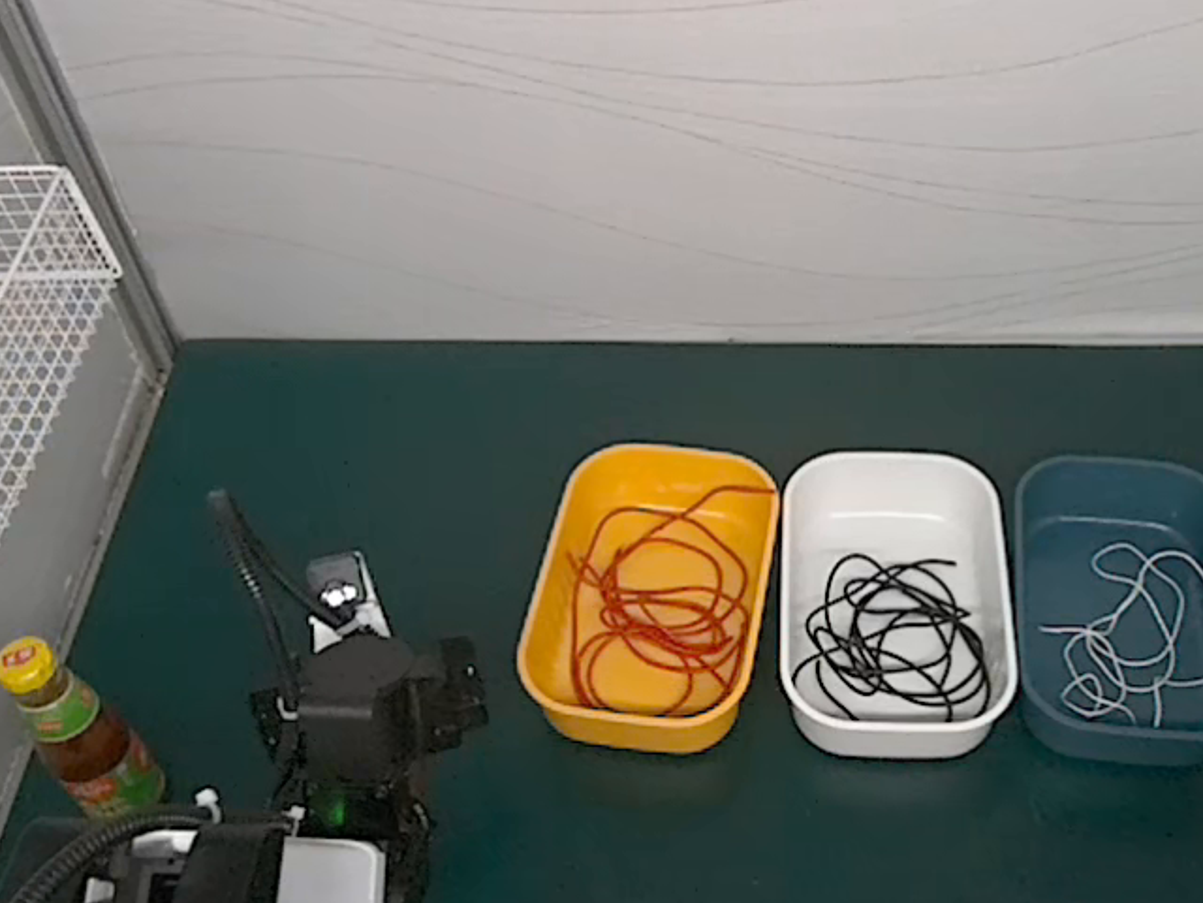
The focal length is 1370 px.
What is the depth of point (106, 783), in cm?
87.6
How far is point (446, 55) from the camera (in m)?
1.046
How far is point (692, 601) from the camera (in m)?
1.060
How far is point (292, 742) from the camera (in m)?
0.730
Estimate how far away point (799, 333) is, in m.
1.276
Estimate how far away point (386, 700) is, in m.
0.738
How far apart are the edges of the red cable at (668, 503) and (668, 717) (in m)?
0.178
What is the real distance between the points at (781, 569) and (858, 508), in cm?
11.5
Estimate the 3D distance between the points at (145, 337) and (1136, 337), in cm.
89.9
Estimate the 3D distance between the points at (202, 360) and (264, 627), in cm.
63.0
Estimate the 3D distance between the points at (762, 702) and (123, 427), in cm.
64.3
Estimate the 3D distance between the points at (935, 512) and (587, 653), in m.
0.295
